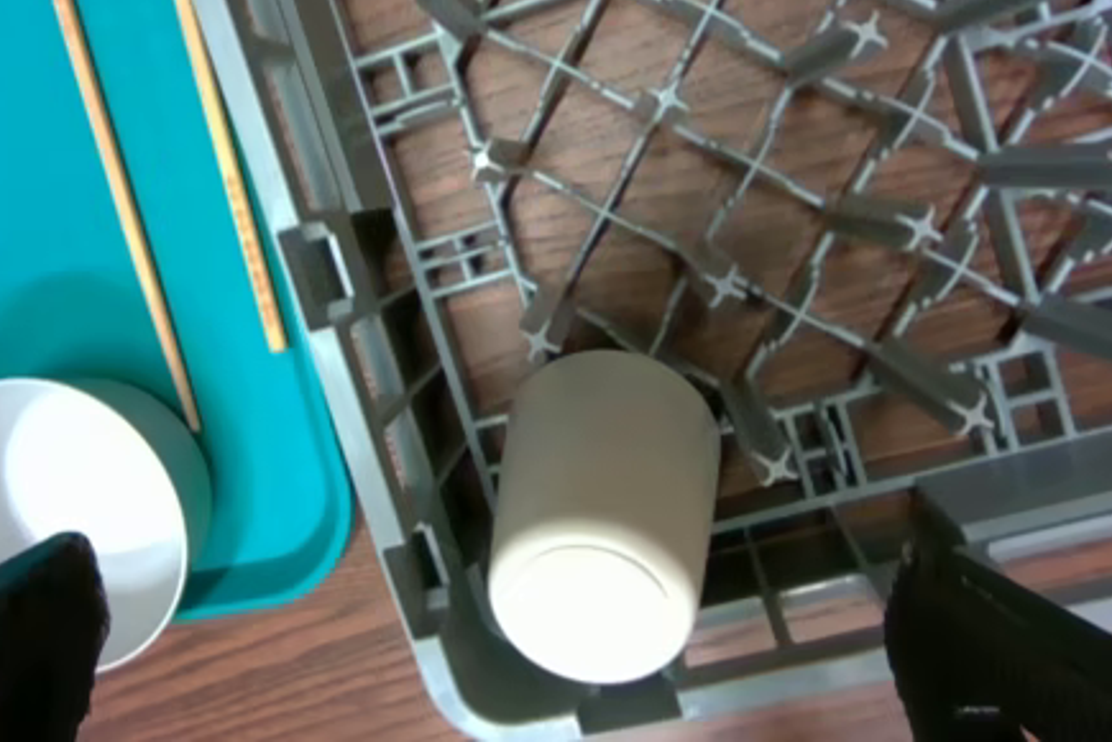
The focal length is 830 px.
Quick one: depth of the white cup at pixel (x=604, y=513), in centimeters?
I'd say 21.7 cm.
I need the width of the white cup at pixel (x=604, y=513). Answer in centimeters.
My estimate is 6.2 cm.
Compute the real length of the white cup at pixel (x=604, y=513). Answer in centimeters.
Around 10.0 cm long.
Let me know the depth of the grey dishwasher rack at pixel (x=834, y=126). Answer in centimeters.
Approximately 29.4 cm.
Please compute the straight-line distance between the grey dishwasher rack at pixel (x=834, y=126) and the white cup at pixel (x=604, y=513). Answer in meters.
I get 0.167 m.
